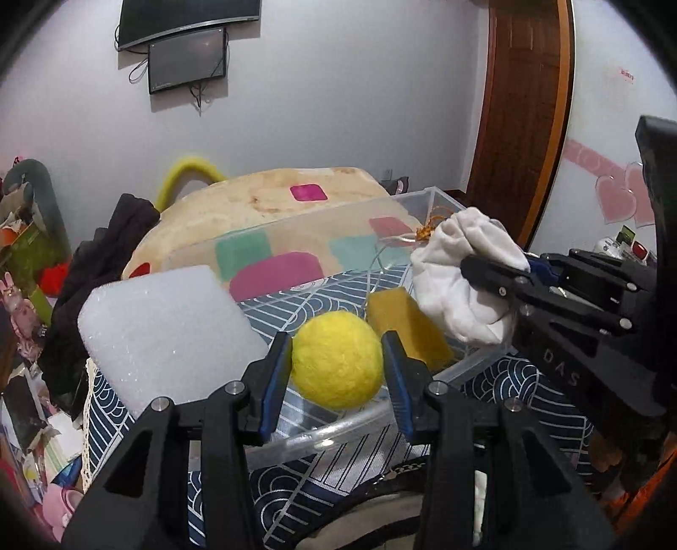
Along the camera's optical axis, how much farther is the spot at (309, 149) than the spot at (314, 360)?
1.289 meters
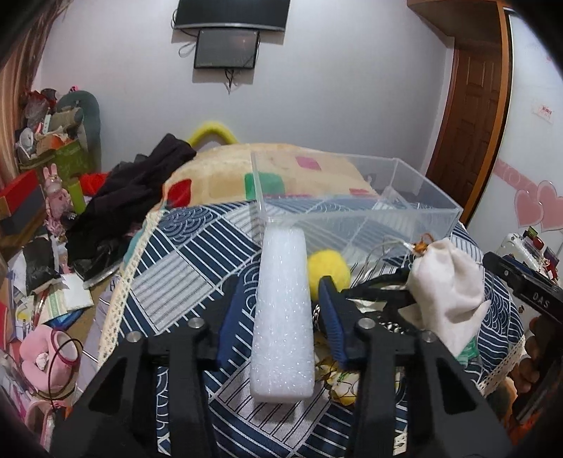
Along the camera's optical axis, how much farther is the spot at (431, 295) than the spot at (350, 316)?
0.027 meters
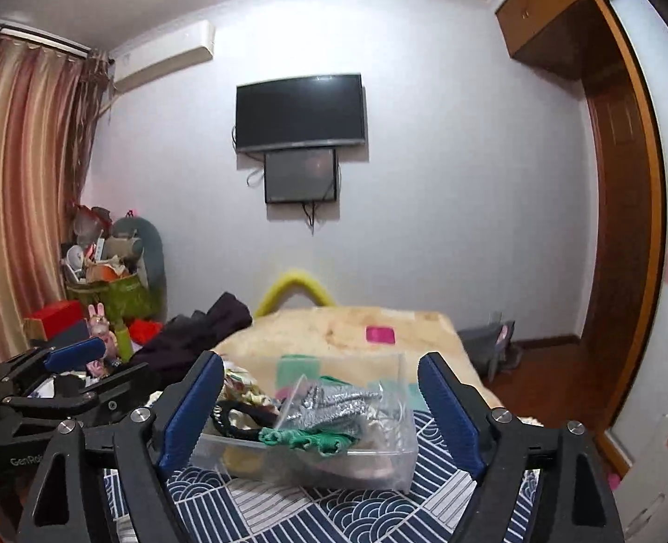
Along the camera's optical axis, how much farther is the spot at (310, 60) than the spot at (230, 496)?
1.172 meters
